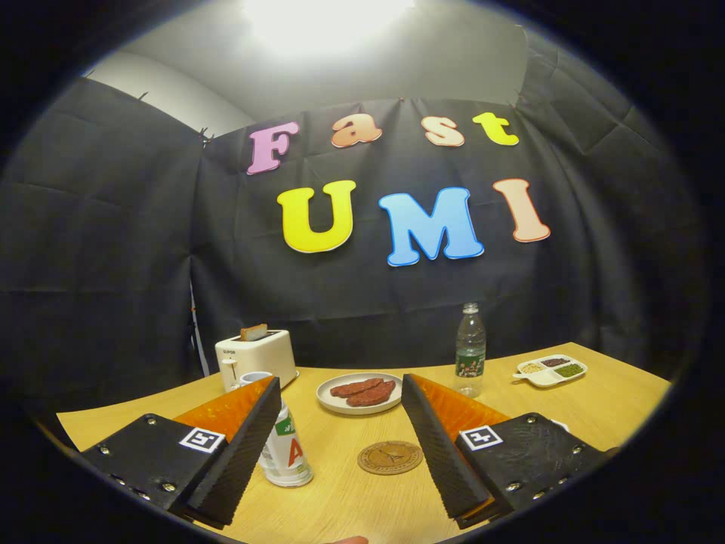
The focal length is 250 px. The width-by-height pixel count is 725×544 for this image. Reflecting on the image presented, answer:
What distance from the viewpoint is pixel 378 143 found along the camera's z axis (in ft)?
3.005

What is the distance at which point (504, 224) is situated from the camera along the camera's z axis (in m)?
0.799

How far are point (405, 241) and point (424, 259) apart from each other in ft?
0.313

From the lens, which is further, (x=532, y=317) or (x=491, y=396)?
(x=532, y=317)

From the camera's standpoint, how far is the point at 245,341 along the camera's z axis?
1.512ft

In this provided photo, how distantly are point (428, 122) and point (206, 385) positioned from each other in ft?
4.602

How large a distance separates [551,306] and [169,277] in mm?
1457

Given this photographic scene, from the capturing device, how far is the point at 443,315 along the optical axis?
0.782 meters

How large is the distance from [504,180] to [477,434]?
3.412ft

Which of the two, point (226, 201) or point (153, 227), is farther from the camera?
point (226, 201)

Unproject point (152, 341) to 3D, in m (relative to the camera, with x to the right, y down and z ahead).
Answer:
(-0.742, 0.274, 0.609)

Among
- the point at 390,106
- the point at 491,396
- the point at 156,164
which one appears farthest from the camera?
the point at 390,106

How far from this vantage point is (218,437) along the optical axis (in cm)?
5.7

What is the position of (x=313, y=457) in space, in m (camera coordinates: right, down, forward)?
(-0.064, 0.299, 0.248)

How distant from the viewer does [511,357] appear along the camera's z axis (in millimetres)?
557

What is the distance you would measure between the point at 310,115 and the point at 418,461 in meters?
1.457

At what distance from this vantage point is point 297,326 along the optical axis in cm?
82.2

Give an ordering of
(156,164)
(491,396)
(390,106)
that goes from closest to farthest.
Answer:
(491,396), (156,164), (390,106)

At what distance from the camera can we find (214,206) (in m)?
0.902

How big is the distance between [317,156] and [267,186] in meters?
0.257

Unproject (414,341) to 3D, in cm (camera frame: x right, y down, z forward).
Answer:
(17.7, 26.3, 78.0)

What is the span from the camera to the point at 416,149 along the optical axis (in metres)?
0.895
